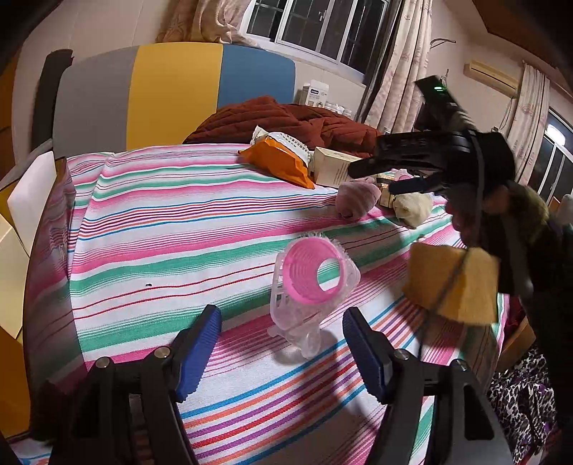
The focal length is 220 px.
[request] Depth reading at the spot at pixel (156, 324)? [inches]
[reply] around 4.1 in
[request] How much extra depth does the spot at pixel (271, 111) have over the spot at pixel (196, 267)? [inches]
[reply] around 10.1 in
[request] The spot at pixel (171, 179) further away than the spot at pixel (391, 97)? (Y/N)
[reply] N
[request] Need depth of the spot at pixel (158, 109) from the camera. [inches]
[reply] around 25.0 in
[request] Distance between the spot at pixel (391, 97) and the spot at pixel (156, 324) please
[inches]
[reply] around 73.9 in
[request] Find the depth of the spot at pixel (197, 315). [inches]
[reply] around 4.7 in
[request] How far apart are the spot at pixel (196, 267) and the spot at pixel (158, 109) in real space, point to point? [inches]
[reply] around 33.8 in
